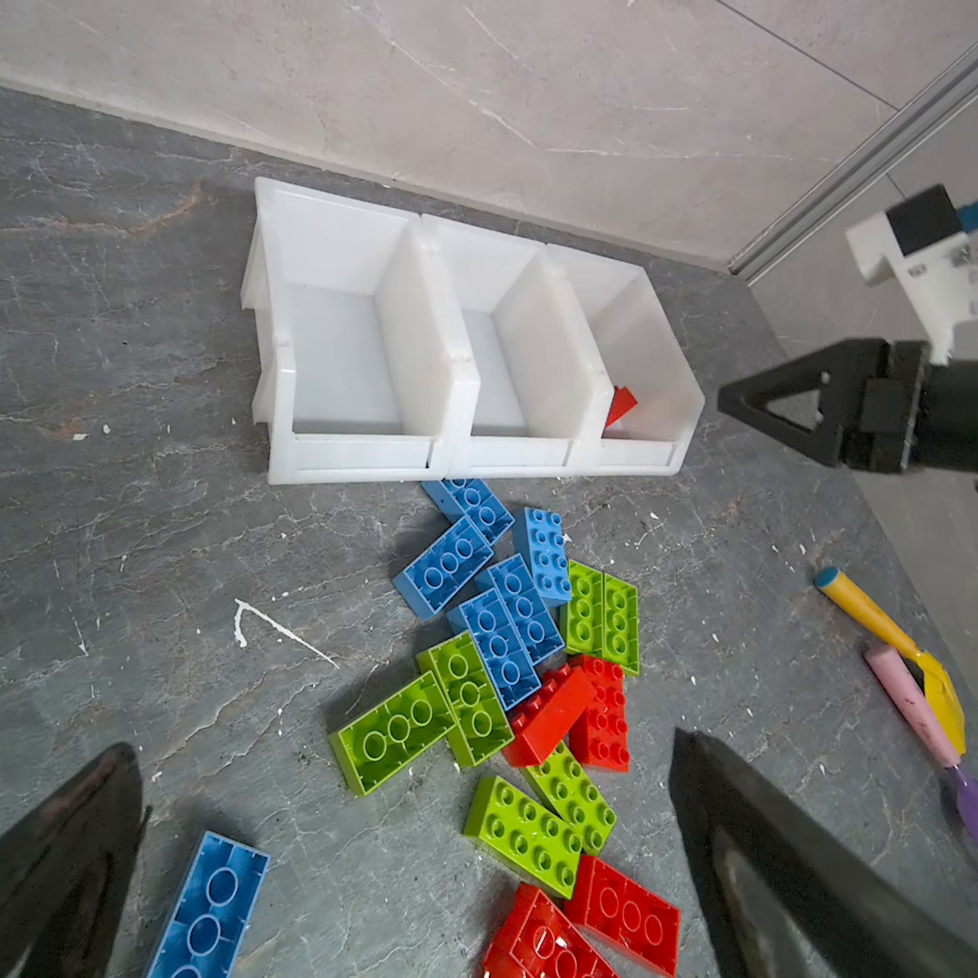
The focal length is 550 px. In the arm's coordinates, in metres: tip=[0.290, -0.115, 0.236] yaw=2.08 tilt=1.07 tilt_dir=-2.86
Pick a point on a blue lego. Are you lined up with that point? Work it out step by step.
Blue lego: at (213, 911)
Going straight down, the gripper lands at: (232, 817)
Offset right in the picture: about -0.005 m
Offset up in the picture: about -0.033 m
Picture right, in the arm's axes = (cos(yaw), sin(yaw)) = (cos(2.08), sin(2.08)) = (-0.487, 0.873)
Picture up, in the arm's axes = (-sin(yaw), cos(yaw)) = (-0.873, -0.487)
Move = offset right * picture right + offset up * picture up = -0.005 * (-0.487, 0.873) + (-0.033) * (-0.873, -0.487) = (0.031, 0.012) m
New position = tip + move = (0.290, -0.115) + (0.031, 0.012) = (0.321, -0.103) m
Length of the move = sqrt(0.031^2 + 0.012^2) = 0.033 m
Lined up (within 0.02 m)? 0.033 >= 0.02, so no
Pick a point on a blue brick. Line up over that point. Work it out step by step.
Blue brick: at (429, 582)
Going straight down, the gripper lands at: (232, 817)
Offset right in the picture: about 0.101 m
Offset up in the picture: about 0.121 m
Picture right, in the arm's axes = (cos(yaw), sin(yaw)) = (cos(2.08), sin(2.08)) = (-0.487, 0.873)
Picture up, in the arm's axes = (-sin(yaw), cos(yaw)) = (-0.873, -0.487)
Move = offset right * picture right + offset up * picture up = 0.101 * (-0.487, 0.873) + 0.121 * (-0.873, -0.487) = (-0.155, 0.029) m
New position = tip + move = (0.290, -0.115) + (-0.155, 0.029) = (0.135, -0.086) m
Length of the move = sqrt((-0.155)^2 + 0.029^2) = 0.158 m
Already lined up (within 0.02 m)? 0.158 >= 0.02, so no
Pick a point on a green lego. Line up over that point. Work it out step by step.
Green lego: at (478, 735)
Going straight down, the gripper lands at: (232, 817)
Offset right in the picture: about 0.129 m
Offset up in the picture: about 0.038 m
Picture right, in the arm's axes = (cos(yaw), sin(yaw)) = (cos(2.08), sin(2.08)) = (-0.487, 0.873)
Picture up, in the arm's axes = (-sin(yaw), cos(yaw)) = (-0.873, -0.487)
Move = offset right * picture right + offset up * picture up = 0.129 * (-0.487, 0.873) + 0.038 * (-0.873, -0.487) = (-0.096, 0.094) m
New position = tip + move = (0.290, -0.115) + (-0.096, 0.094) = (0.194, -0.021) m
Length of the move = sqrt((-0.096)^2 + 0.094^2) = 0.134 m
Already lined up (within 0.02 m)? 0.134 >= 0.02, so no
